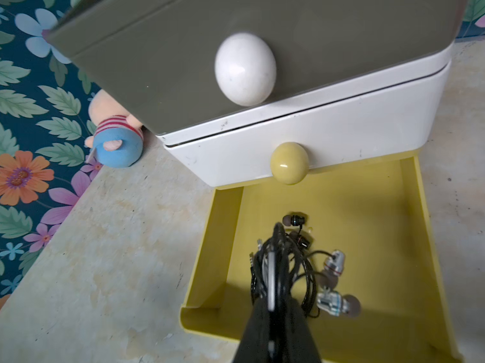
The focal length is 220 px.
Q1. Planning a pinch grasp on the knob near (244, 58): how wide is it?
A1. 0.028 m

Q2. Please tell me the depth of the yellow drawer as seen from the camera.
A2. 0.229 m

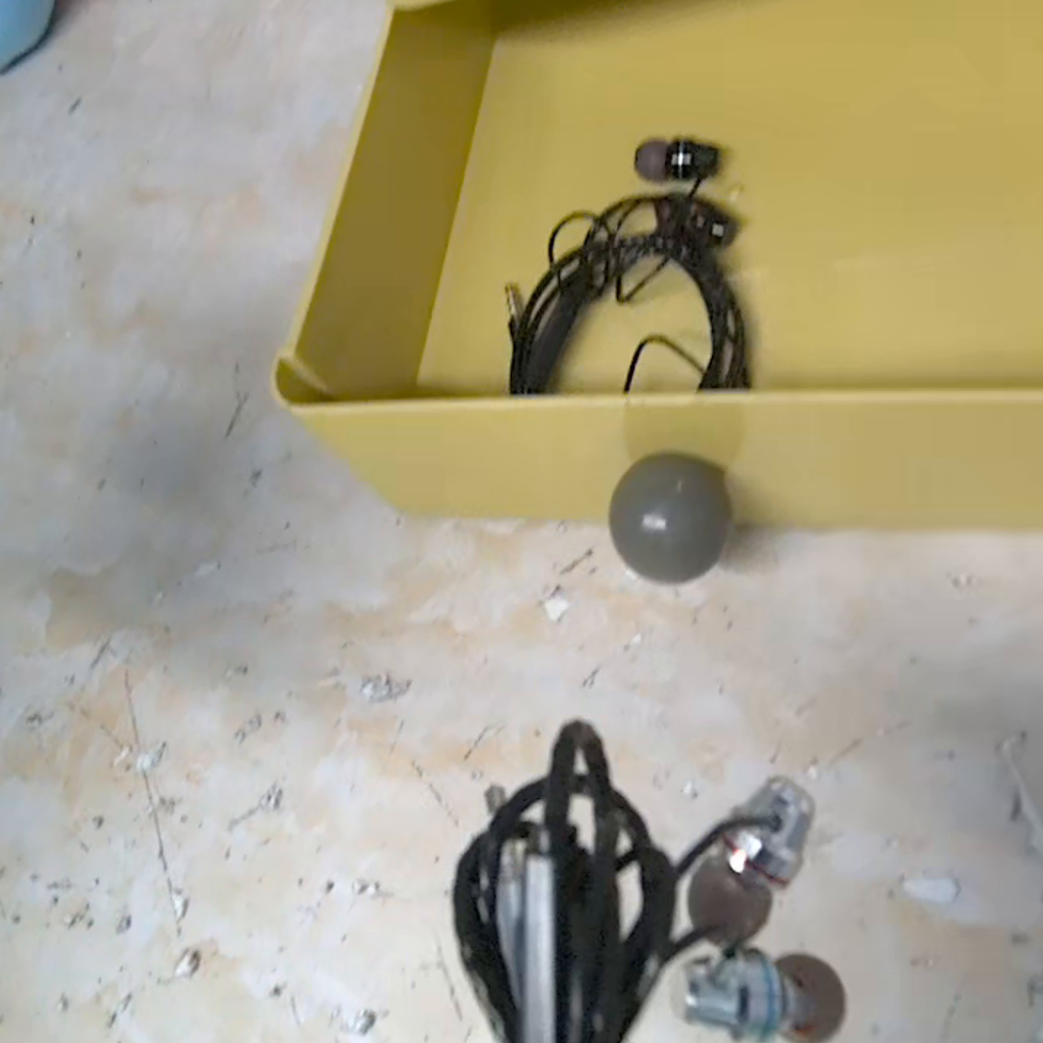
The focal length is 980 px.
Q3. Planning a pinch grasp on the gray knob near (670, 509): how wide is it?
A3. 0.027 m

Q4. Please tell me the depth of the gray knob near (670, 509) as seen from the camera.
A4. 0.215 m

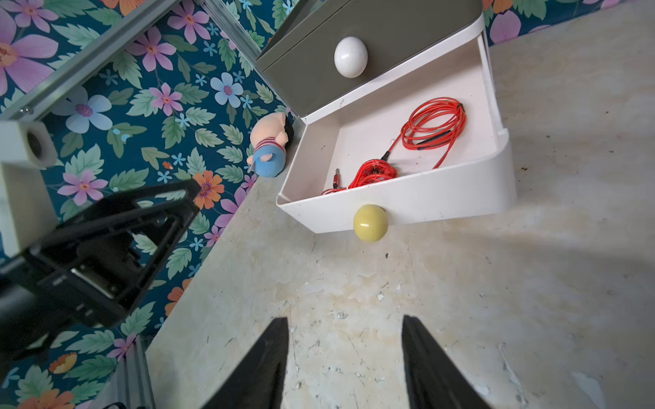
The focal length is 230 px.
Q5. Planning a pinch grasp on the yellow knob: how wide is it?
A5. 0.027 m

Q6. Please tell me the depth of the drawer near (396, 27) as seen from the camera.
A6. 0.182 m

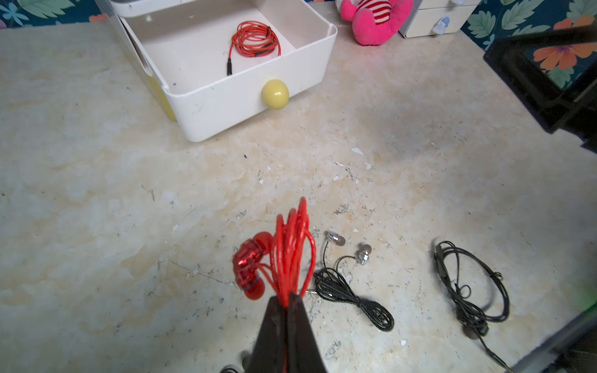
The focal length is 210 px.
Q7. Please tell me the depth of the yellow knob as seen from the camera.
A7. 0.224 m

